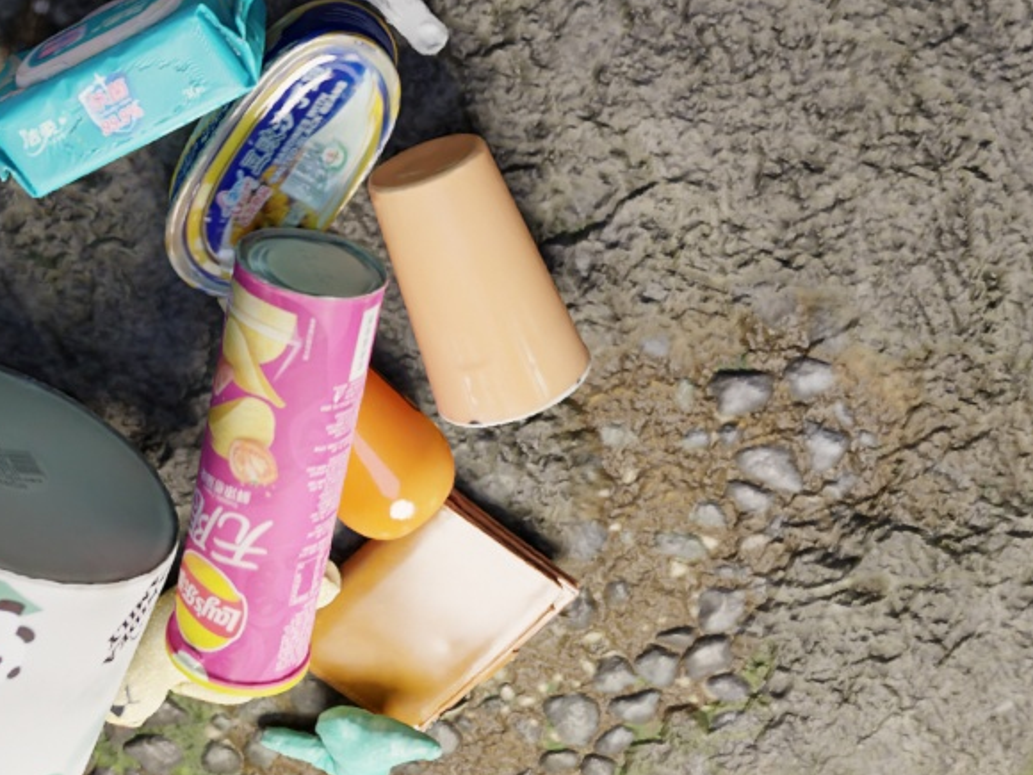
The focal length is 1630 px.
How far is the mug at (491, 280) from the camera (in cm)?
77.4
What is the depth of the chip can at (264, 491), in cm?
75.1
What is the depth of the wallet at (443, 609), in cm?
86.7
